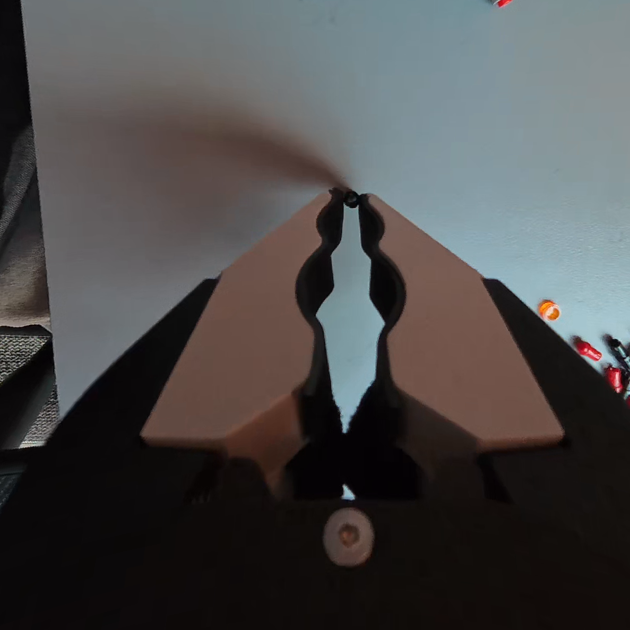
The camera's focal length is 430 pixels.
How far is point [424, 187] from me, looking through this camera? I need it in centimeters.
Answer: 15.2 cm from the camera.
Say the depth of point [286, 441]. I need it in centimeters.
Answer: Point [286, 441] sits about 7.5 cm away.
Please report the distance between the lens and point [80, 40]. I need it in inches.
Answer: Approximately 5.3 in.
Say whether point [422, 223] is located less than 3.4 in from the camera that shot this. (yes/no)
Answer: No
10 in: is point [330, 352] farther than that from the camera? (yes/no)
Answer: No
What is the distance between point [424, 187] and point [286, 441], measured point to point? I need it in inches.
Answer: Estimated: 4.5 in.
